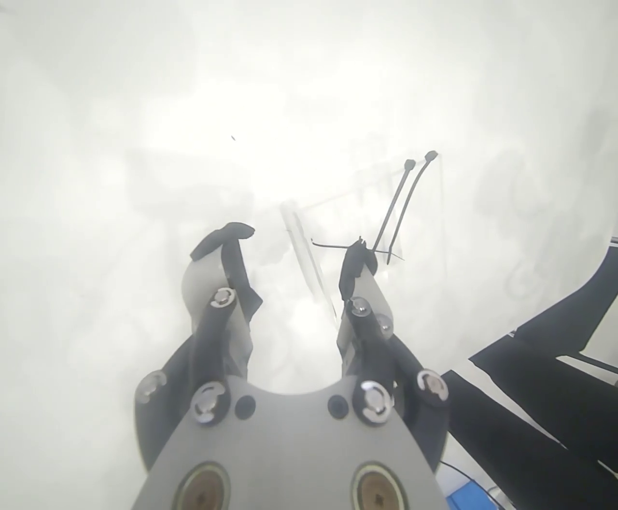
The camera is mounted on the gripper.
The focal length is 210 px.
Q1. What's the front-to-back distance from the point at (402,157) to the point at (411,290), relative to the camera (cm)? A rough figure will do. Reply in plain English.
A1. By about 5cm.

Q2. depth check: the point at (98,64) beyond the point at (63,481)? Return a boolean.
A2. false

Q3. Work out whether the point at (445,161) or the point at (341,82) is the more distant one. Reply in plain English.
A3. Farther: the point at (445,161)

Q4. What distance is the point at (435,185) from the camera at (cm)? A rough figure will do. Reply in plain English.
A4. It's roughly 18cm from the lens.

